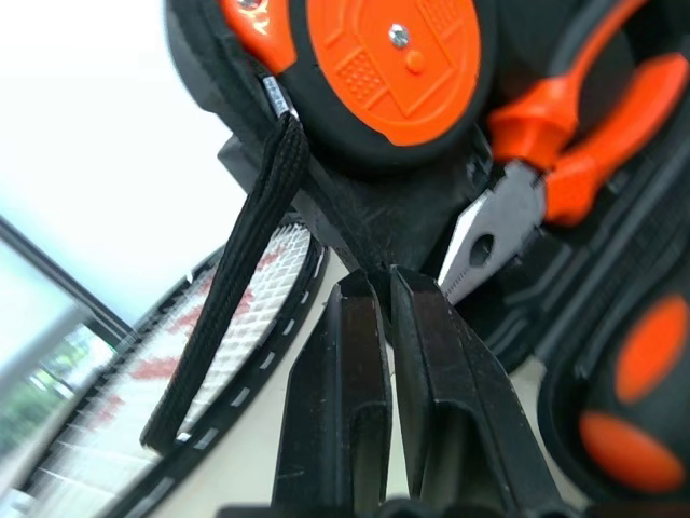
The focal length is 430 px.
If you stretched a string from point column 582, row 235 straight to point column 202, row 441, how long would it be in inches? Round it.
approx. 8 in

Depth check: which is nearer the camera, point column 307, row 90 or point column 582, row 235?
point column 307, row 90

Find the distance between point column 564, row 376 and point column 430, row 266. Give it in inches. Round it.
approx. 2 in

